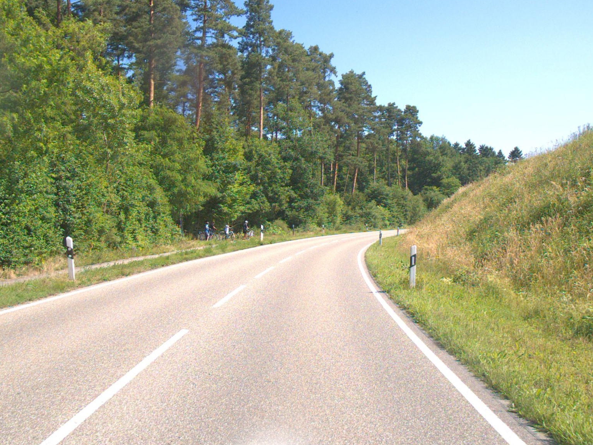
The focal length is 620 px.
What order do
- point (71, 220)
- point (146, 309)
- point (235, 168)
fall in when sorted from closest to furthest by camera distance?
1. point (146, 309)
2. point (71, 220)
3. point (235, 168)

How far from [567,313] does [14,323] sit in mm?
7913

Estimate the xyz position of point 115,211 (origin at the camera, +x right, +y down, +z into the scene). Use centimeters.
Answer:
(-836, -48, 2887)

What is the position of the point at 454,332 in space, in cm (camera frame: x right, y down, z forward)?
(205, 136, 812)

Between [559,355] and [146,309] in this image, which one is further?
[146,309]

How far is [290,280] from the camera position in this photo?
1597 centimetres

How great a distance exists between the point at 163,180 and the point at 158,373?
34.5m

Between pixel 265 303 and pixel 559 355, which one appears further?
pixel 265 303

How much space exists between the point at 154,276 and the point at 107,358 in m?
9.88

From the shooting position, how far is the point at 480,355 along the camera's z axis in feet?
22.5

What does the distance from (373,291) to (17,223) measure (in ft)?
37.5

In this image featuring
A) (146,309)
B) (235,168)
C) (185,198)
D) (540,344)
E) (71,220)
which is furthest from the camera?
(235,168)

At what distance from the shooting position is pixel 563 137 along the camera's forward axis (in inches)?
967

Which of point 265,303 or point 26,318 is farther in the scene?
point 265,303

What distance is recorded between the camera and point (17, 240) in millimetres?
19123

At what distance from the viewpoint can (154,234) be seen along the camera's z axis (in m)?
34.8

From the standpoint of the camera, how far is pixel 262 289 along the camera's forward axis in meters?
13.9

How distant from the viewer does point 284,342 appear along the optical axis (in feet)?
26.1

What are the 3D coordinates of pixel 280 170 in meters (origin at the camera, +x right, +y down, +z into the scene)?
(-1.81, -5.39, 68.30)

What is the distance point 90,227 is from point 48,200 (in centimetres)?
392

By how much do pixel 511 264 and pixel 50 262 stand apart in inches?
606

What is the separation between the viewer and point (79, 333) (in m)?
8.29

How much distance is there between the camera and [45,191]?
2113 centimetres
